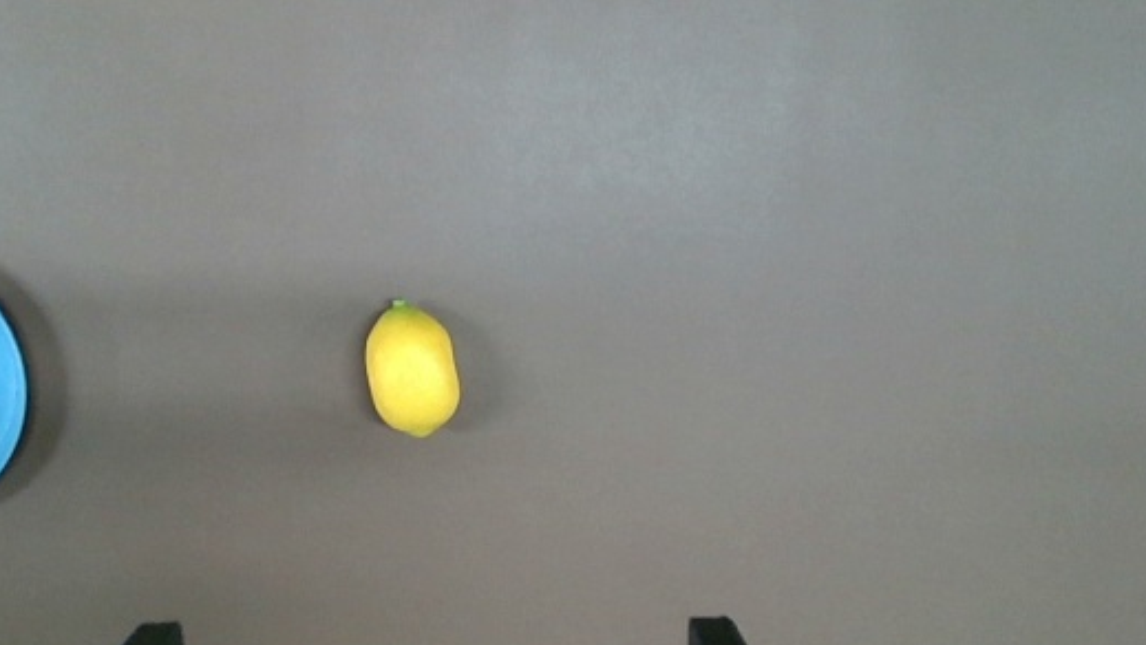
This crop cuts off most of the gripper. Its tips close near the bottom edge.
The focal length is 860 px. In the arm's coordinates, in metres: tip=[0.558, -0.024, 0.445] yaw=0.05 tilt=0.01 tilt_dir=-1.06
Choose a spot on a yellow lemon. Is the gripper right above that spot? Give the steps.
Yellow lemon: at (411, 367)
Going straight down, the gripper lands at: (470, 323)
Error right in the image ~ -0.036 m
Error up in the image ~ -0.020 m
Image right, in the arm's axes = (cos(yaw), sin(yaw)) = (cos(0.05), sin(0.05)) = (0.999, 0.050)
Image up, in the arm's axes = (-sin(yaw), cos(yaw)) = (-0.050, 0.999)
Move = error right * image right + error up * image up = -0.036 * (0.999, 0.050) + (-0.020) * (-0.050, 0.999) = (-0.035, -0.022) m
Target = tip + move = (0.558, -0.024) + (-0.035, -0.022) = (0.523, -0.046) m
Length of the move = sqrt((-0.035)**2 + (-0.022)**2) = 0.041 m
Lined up (within 0.02 m)? 0.041 >= 0.02, so no
